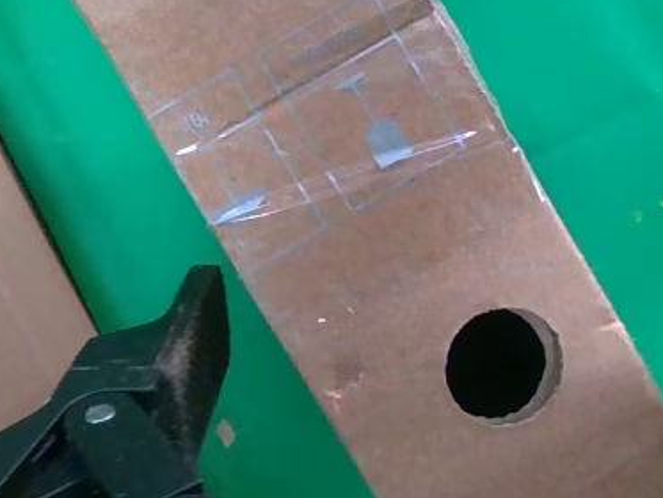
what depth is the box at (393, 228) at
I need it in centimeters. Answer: 13.2cm
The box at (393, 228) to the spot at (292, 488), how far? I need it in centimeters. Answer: 29.0cm
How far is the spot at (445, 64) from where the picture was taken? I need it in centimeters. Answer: 13.0cm
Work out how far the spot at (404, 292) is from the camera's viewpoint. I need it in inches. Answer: 5.2in
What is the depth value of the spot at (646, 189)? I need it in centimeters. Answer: 38.5cm
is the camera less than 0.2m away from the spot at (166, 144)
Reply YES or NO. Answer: YES
